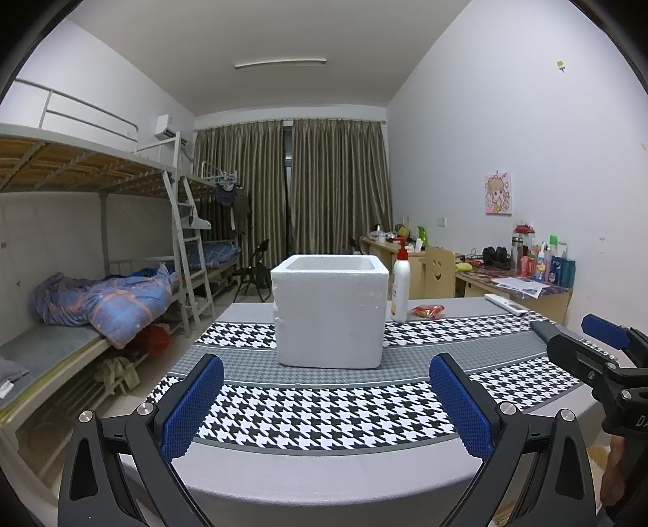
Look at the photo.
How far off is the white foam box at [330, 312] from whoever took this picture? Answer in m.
The white foam box at [330, 312] sits about 0.369 metres away.
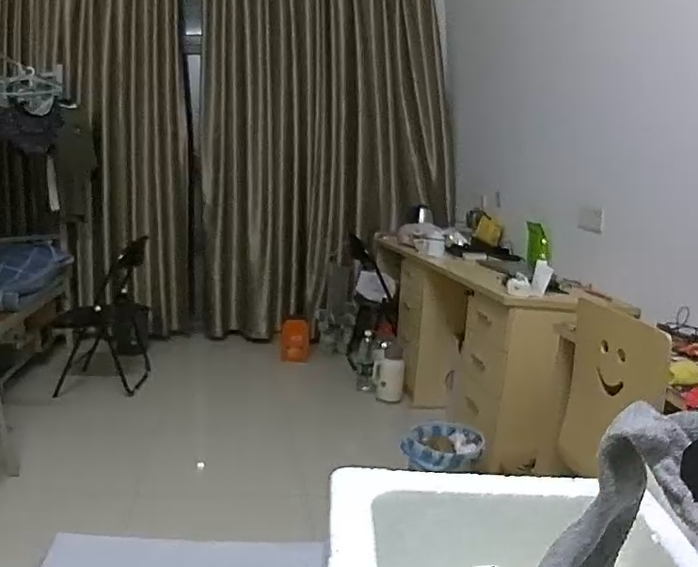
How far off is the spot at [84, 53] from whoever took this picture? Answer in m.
The spot at [84, 53] sits about 3.331 metres away.
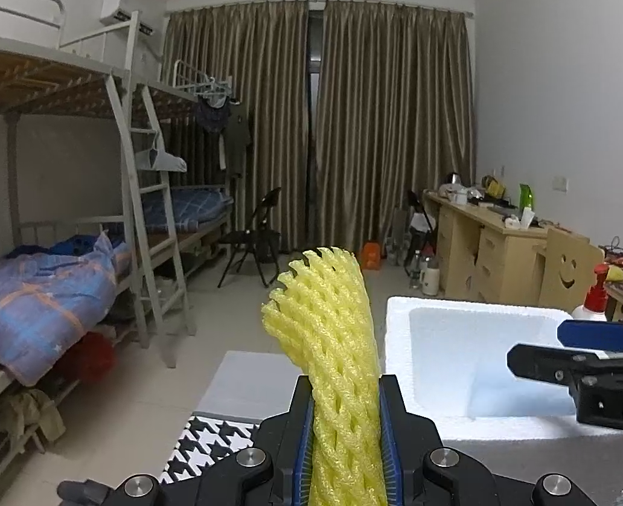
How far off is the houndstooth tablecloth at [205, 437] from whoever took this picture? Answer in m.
The houndstooth tablecloth at [205, 437] sits about 0.356 metres away.
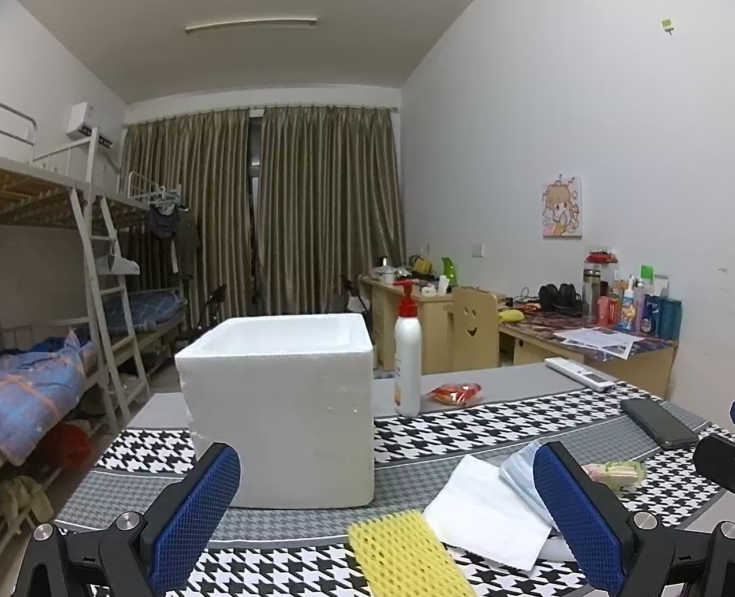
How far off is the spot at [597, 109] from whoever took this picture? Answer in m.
The spot at [597, 109] sits about 1.226 metres away.
